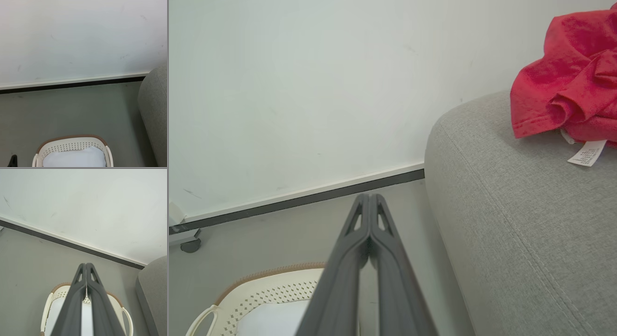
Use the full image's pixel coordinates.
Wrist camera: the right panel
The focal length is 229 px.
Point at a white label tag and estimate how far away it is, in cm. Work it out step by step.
Pixel: (586, 153)
Edges: (577, 165), (602, 140)
Span in pixels = √((602 − 577)² + (165 − 140)²) = 35 px
Actual span ≈ 3.3 cm
Depth = focal length × actual span / span in pixels = 229 × 3.3 / 35 = 21.6 cm
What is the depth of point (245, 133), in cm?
72.8
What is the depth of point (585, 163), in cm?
21.7
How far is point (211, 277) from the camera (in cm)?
72.9
